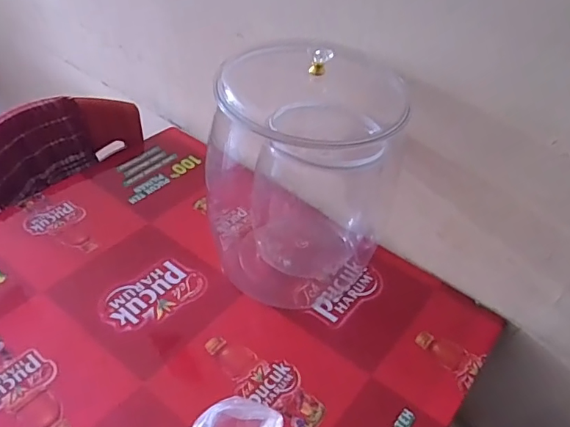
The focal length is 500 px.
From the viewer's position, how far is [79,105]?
1002 millimetres

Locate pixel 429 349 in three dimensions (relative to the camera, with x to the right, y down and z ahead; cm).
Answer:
(22.1, 20.9, 76.0)

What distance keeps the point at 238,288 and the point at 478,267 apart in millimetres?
394

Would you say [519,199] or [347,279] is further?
[347,279]

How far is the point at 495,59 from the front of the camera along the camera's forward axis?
66.7cm

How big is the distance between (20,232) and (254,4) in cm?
56.4

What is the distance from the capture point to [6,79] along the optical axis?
5.494ft

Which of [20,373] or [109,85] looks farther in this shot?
[109,85]

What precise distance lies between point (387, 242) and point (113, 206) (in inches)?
20.13

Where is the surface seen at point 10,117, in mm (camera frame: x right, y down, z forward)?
(-510, -178, 922)

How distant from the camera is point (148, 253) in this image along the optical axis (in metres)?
0.857

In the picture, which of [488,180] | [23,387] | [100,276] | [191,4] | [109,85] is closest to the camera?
[23,387]

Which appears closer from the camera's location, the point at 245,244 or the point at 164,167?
the point at 245,244

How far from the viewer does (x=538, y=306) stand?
2.510 ft

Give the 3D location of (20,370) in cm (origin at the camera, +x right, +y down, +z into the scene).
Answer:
(-36.3, 21.6, 68.0)

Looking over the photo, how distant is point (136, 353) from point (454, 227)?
20.85 inches

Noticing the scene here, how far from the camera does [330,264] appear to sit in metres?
0.866

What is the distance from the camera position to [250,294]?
0.811 m

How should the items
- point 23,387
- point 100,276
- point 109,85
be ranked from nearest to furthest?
point 23,387 < point 100,276 < point 109,85

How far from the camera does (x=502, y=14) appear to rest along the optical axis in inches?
25.22

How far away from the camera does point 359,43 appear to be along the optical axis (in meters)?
0.744

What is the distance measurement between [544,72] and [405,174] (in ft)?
0.864

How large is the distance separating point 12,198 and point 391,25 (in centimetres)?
76.6
